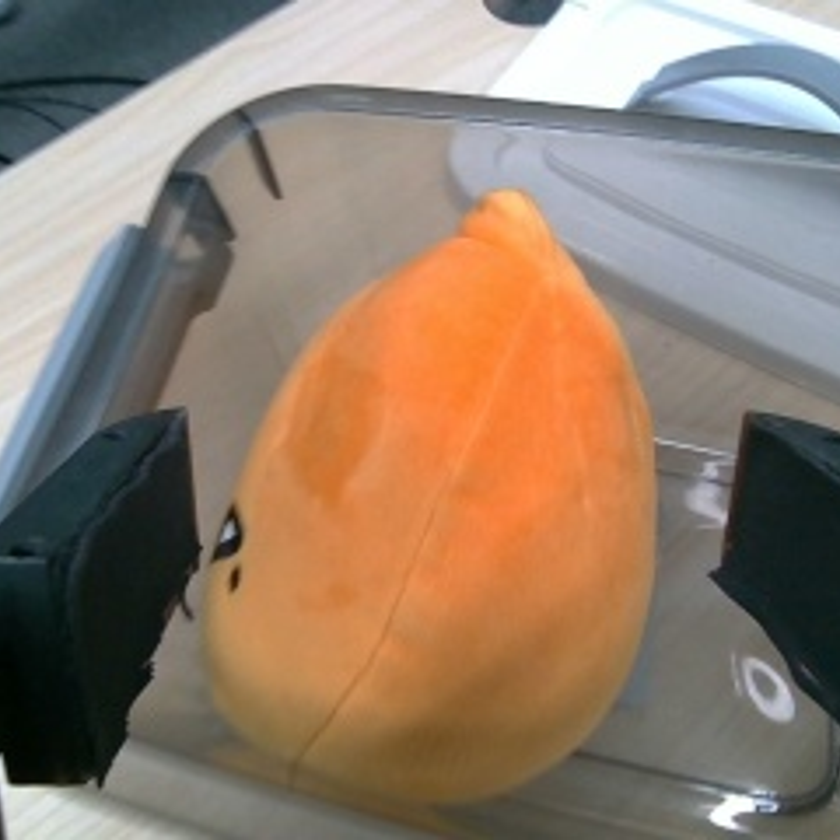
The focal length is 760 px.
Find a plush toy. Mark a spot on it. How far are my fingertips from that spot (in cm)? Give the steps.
Where the fingertips would meet: at (460, 470), depth ≈ 11.4 cm
Plush toy: at (442, 526), depth ≈ 14.2 cm
Forward = object depth - fingertip depth = 14.2 - 11.4 = 2.8 cm
Right of the fingertips ≈ -0.1 cm
Down from the fingertips ≈ 1.2 cm
Total distance = sqrt(forward^2 + right^2 + down^2) = sqrt(2.8^2 + (-0.1)^2 + 1.2^2) = 3.0 cm
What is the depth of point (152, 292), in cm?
17.9
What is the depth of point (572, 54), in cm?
36.9
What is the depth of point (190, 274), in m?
0.19
